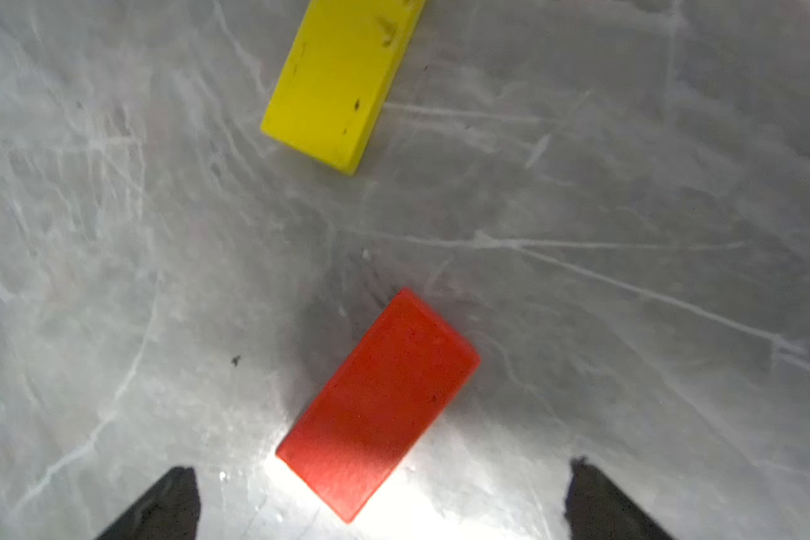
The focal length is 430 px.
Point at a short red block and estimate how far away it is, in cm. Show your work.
Location: (378, 404)
Edge pixels: (309, 487), (445, 321)
Apparent span = √((445 − 309)² + (487 − 321)²) = 215 px
True span ≈ 5.9 cm
Depth = focal length × true span / apparent span = 430 × 5.9 / 215 = 11.8 cm
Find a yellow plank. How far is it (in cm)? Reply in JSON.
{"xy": [364, 16], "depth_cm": 12.3}
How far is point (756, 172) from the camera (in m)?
0.126
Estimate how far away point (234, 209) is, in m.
0.140
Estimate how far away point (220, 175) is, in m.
0.141
